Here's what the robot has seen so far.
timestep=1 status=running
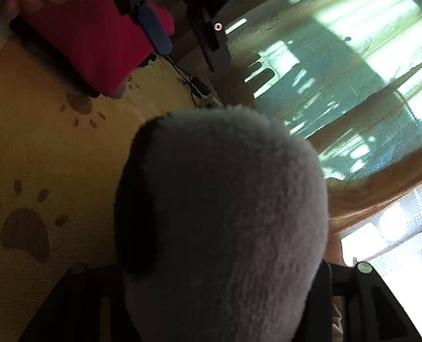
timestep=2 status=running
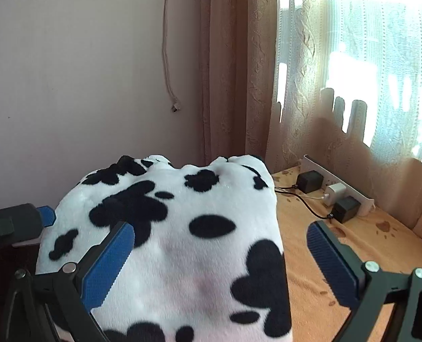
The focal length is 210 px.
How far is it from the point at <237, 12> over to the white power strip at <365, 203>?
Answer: 28 inches
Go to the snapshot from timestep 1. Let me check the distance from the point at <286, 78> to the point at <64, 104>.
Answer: 24 inches
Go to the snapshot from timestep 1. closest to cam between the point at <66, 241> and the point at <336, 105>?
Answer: The point at <66, 241>
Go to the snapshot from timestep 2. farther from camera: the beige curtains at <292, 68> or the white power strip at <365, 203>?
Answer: The beige curtains
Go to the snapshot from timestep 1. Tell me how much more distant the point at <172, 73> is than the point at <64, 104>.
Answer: 15 inches
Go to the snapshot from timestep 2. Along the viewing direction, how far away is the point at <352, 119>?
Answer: 16 inches
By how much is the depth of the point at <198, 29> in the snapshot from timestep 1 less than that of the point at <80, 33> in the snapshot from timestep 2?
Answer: 19 inches
